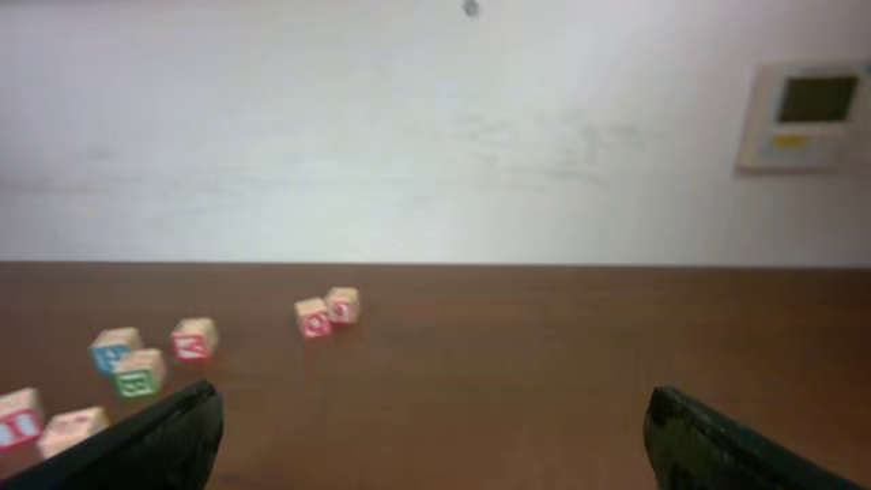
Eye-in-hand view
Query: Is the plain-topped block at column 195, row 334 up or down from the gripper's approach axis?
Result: down
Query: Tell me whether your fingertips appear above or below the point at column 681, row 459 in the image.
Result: above
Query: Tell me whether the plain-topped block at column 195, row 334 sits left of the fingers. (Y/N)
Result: Y
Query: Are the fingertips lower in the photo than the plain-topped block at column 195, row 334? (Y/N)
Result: Y
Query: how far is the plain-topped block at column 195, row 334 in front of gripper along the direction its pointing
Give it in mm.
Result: 291
